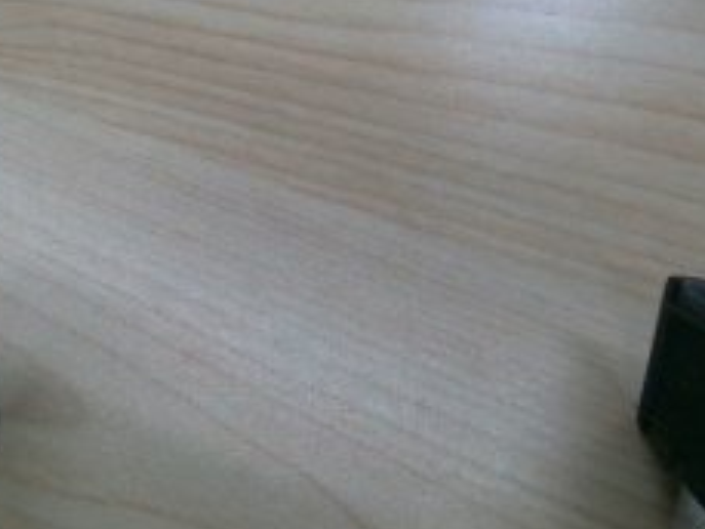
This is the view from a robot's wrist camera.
### depth of the point at (263, 478)
Measure in inches. Tell me briefly.
Roughly 3.7 in.

### How much distance separates the camera from the point at (47, 392) in inches? Answer in a sentence.
It's about 3.7 in away.

### How far would I have to move to get from the point at (263, 478) to the point at (346, 515) in a straight line in inches? Answer in a sentence.
I'd say 0.5 in.

